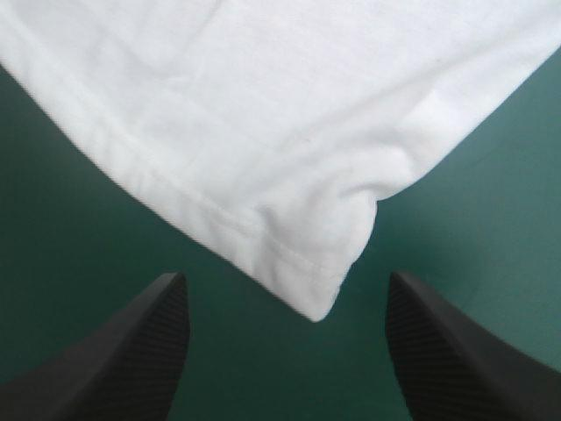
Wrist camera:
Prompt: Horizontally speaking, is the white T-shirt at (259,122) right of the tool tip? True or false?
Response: False.

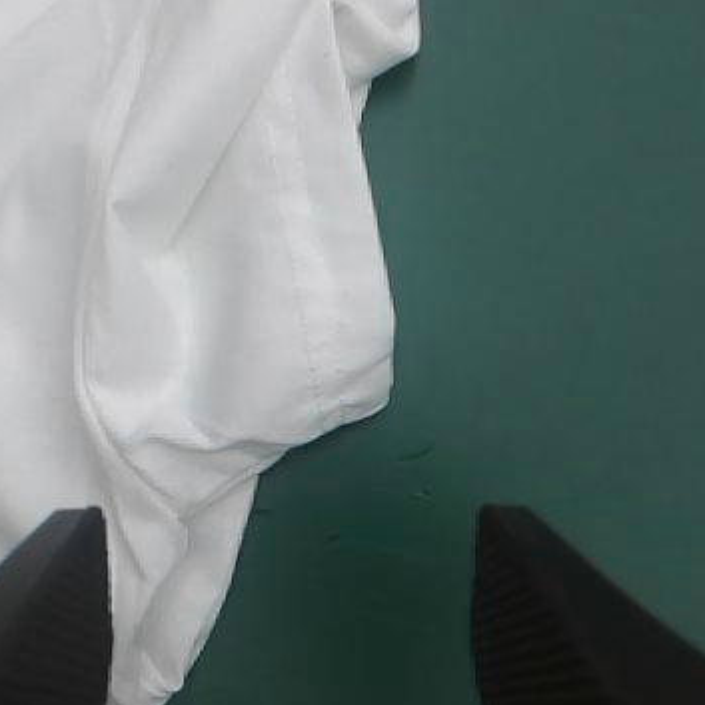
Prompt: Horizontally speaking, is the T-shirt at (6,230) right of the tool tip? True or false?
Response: False.

